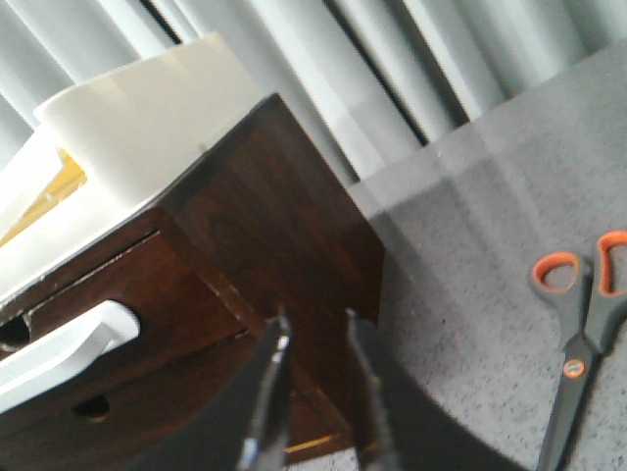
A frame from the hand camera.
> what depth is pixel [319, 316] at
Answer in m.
Approximately 0.331 m.
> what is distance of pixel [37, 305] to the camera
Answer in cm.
It's about 29.6 cm away.
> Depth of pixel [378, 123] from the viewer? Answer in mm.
That's 722 mm.
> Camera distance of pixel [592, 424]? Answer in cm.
I'd say 24.6 cm.
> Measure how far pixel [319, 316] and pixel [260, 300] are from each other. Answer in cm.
They're about 6.5 cm apart.
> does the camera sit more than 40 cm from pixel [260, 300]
Nope
